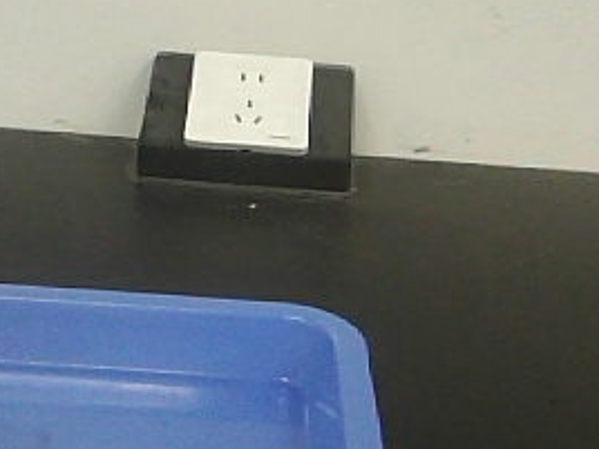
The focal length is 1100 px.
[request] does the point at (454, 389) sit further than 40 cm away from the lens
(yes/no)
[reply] Yes
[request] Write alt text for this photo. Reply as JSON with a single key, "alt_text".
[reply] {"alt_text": "A blue plastic bin on a black tabletop, with a white power socket in a black housing near a pale wall."}
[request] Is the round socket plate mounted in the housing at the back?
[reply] The socket plate is square, not round.
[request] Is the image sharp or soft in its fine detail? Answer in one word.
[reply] Soft
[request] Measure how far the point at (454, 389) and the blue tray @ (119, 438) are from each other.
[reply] Looks like 15.9 cm.
